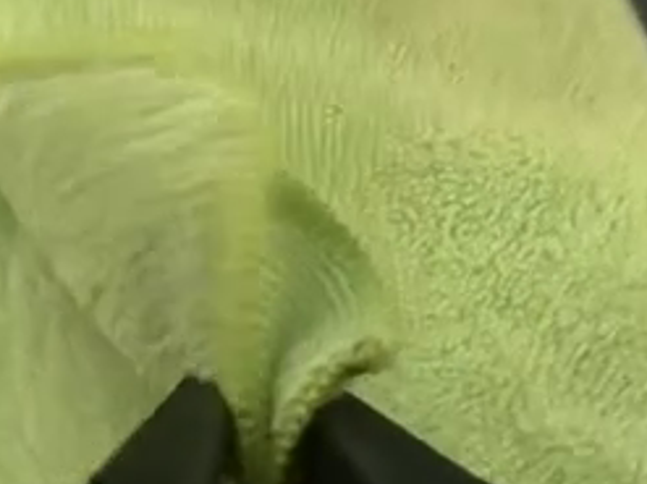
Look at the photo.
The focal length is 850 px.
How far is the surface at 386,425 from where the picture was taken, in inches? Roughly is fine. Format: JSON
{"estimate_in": 4}

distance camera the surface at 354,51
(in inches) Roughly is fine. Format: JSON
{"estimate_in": 7}

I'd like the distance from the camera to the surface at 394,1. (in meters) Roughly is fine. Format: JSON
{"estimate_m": 0.20}

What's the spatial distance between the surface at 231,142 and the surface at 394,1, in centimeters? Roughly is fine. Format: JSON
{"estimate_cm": 7}

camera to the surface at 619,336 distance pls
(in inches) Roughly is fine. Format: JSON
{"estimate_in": 6}

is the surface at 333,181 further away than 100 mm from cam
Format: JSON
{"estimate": true}

